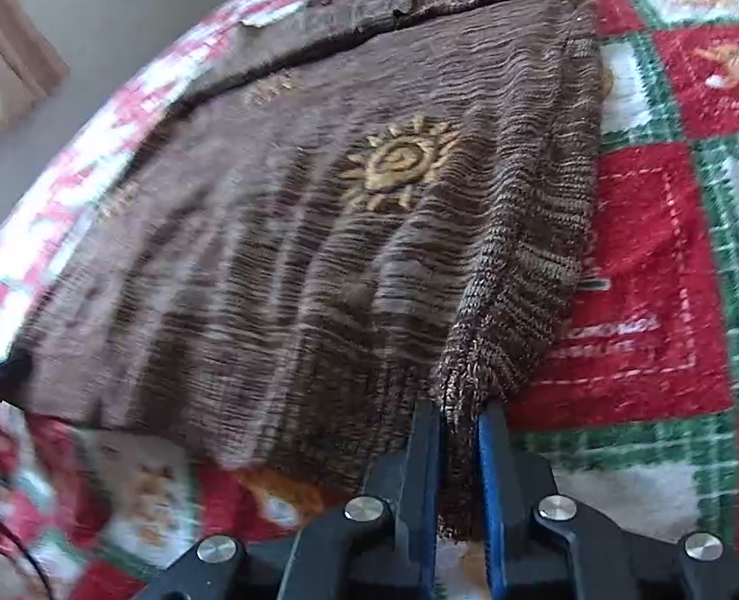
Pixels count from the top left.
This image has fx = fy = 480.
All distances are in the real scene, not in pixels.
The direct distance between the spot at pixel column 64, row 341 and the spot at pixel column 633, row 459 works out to twelve inches.
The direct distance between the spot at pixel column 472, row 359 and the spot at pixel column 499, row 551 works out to two inches.
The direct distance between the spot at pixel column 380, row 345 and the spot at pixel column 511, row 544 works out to three inches.
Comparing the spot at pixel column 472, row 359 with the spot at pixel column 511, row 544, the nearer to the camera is the spot at pixel column 511, row 544.
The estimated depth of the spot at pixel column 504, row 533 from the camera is three inches.
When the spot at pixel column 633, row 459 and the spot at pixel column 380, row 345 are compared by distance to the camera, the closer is the spot at pixel column 633, row 459.
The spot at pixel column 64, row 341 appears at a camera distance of ten inches.
